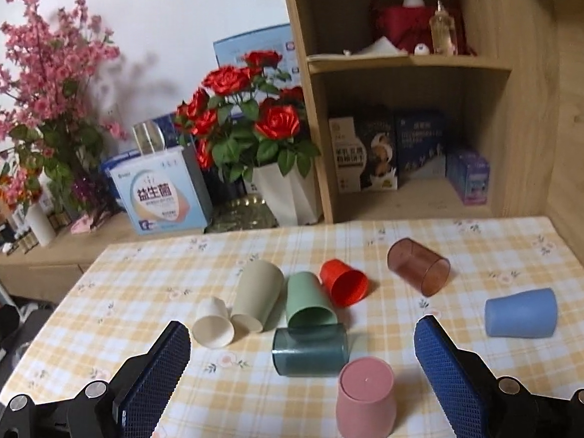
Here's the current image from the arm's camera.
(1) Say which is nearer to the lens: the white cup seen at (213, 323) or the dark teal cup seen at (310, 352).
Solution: The dark teal cup
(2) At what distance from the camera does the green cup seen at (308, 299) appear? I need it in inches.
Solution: 16.5 inches
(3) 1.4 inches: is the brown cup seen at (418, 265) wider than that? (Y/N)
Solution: Y
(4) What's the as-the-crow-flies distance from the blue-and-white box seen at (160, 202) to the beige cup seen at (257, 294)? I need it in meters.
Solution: 0.534 meters
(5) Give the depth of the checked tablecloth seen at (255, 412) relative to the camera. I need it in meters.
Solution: 0.357 meters
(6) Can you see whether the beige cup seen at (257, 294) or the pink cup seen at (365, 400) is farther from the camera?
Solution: The beige cup
